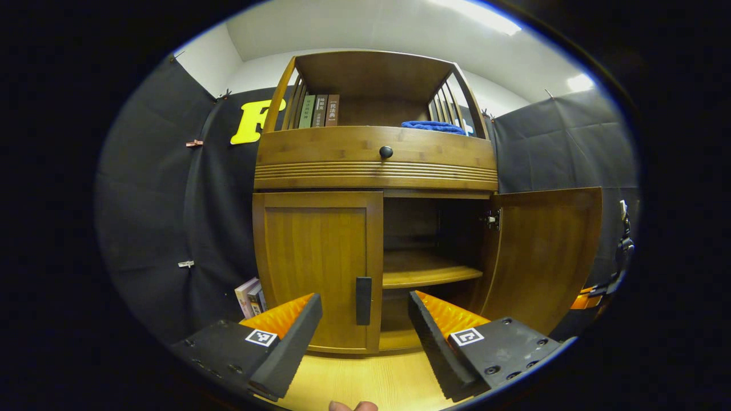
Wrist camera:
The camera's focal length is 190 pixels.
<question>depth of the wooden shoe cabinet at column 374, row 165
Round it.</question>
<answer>Around 0.36 m</answer>
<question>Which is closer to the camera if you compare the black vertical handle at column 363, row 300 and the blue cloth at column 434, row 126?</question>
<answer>The black vertical handle</answer>
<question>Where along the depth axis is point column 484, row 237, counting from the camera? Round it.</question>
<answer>Around 0.39 m</answer>
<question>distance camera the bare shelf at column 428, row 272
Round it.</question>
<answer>Around 0.43 m</answer>
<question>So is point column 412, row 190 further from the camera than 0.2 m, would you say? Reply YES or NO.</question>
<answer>YES</answer>
